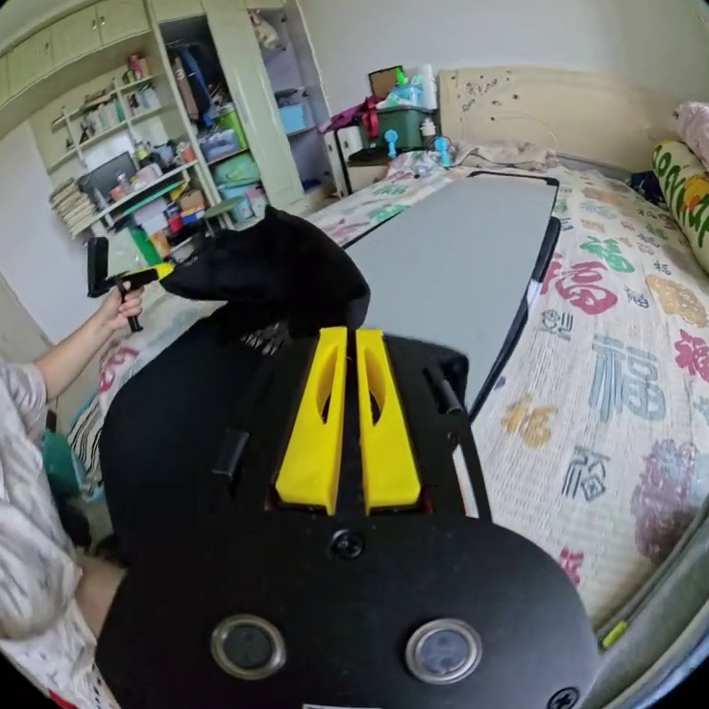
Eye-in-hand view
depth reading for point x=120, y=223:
225 cm
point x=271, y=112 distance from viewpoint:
252 cm
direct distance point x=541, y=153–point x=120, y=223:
431 cm
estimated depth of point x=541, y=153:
145 cm
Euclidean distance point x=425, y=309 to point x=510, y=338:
21 cm
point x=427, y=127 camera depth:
198 cm
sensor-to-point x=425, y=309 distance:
63 cm
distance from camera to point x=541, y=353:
48 cm
